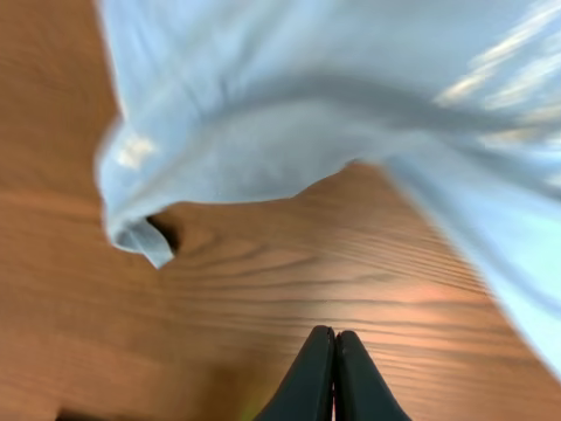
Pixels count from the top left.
three-part end effector move to the blue fabric at (524, 105): Right by 9.5 centimeters, up by 3.6 centimeters, forward by 12.5 centimeters
